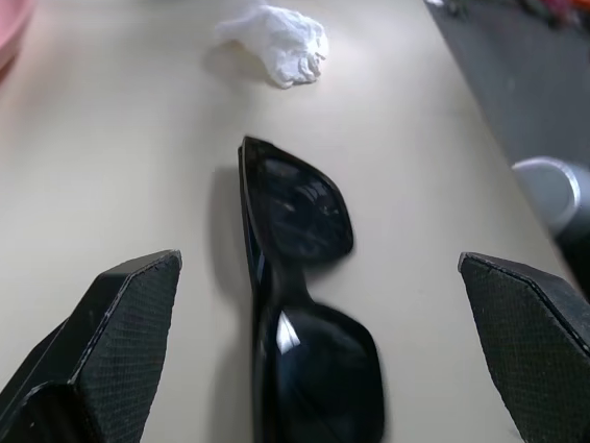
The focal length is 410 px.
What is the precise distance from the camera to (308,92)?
237 millimetres

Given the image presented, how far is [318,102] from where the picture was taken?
0.768ft

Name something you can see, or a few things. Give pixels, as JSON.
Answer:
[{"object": "glasses", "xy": [301, 337]}]

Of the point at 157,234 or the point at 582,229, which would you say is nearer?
the point at 157,234

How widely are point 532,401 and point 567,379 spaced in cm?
1.2

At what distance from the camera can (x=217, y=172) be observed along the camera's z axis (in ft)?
0.647

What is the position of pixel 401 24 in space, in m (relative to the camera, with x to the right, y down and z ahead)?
(0.075, -0.138, 0.286)

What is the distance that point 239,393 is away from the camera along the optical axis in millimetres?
146

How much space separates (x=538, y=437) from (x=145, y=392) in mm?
72

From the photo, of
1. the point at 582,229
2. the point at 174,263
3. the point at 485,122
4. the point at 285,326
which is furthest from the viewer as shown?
the point at 582,229

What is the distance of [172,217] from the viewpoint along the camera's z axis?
0.180 meters

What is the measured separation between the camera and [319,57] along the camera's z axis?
0.254 metres

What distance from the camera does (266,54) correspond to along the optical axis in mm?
239

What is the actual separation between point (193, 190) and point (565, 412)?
0.524ft

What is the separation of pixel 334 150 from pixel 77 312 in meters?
0.168

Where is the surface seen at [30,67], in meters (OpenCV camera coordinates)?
(-0.141, -0.083, 0.212)

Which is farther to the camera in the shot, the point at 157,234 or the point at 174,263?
the point at 157,234

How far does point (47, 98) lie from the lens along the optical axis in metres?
0.203
